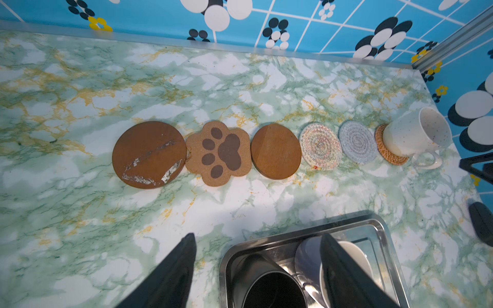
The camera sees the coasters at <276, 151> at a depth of 14.1 in.
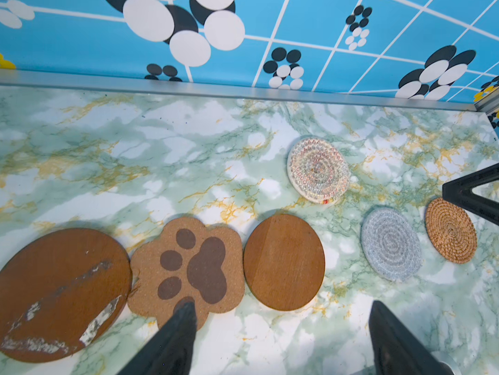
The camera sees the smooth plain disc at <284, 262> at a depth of 11.9 in.
